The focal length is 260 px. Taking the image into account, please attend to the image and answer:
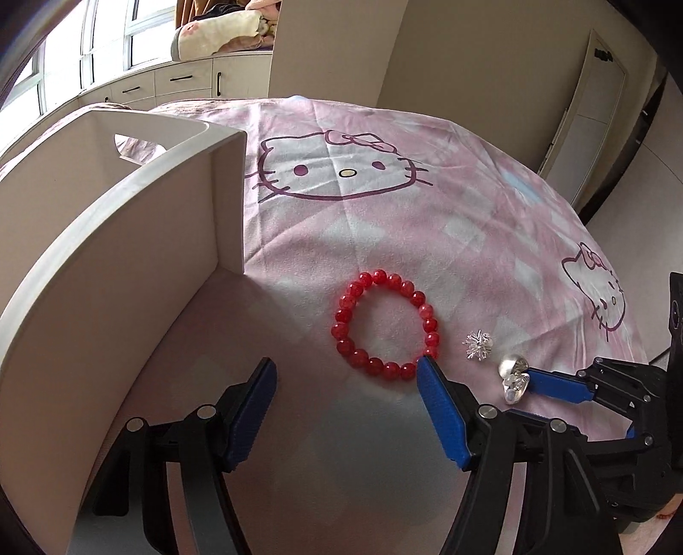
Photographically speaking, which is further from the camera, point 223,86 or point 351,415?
point 223,86

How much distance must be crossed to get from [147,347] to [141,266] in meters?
0.05

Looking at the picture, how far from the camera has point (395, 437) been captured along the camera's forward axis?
0.12 m

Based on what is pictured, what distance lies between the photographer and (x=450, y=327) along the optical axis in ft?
0.53

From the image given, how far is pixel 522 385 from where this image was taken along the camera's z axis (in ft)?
0.46

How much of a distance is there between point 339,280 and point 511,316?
132 mm

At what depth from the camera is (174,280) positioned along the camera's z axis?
11.4cm

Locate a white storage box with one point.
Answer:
(107, 239)

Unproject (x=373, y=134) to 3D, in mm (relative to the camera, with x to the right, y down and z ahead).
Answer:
(34, -193, 272)

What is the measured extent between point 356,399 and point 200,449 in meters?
0.09

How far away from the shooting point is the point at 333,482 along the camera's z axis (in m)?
0.10

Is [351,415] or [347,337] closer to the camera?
[351,415]

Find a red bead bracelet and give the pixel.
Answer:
[386,325]

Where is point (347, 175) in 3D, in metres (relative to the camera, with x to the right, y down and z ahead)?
(0.003, -0.105, 0.214)

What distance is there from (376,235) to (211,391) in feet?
0.48

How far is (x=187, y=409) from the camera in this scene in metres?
0.11

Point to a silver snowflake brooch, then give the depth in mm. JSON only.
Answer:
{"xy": [479, 345], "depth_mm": 155}

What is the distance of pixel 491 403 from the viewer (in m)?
0.14

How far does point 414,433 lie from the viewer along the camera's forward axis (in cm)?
12.1

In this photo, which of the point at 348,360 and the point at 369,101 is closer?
the point at 348,360
